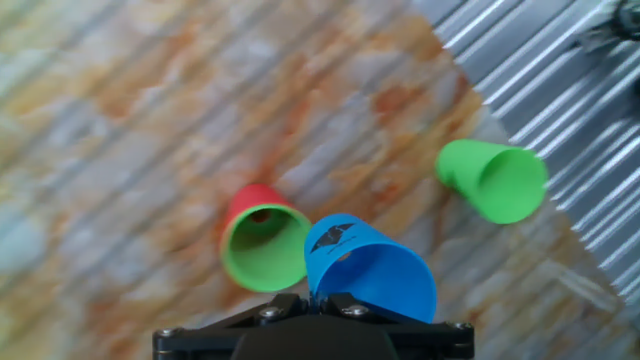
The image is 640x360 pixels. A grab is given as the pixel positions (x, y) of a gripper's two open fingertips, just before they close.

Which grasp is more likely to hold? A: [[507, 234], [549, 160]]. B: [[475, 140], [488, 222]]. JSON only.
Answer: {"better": "B", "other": "slips"}

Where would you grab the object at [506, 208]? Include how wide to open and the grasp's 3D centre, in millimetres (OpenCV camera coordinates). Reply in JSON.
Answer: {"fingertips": [[472, 219], [514, 136]], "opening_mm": 90, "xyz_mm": [167, 3, 443]}

